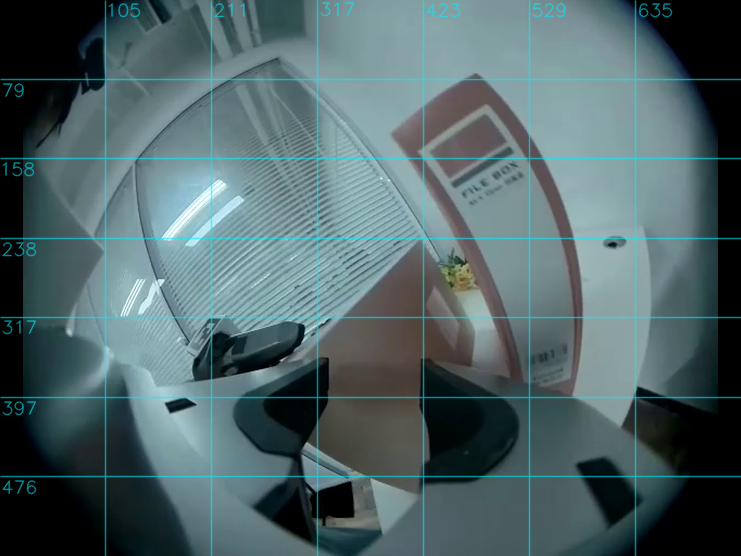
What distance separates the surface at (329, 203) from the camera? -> Roughly 58.7 centimetres from the viewpoint.
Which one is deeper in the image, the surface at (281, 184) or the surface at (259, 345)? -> The surface at (281, 184) is the more distant one.
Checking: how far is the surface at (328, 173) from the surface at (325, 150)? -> 11.9 centimetres
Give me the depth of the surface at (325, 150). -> I'd say 57.7 centimetres.
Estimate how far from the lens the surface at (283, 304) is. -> Depth: 55.8 centimetres.
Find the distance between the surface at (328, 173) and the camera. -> The depth is 58.3 centimetres.
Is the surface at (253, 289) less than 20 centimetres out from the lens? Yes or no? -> no
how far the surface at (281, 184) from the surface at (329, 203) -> Approximately 20.9 centimetres.
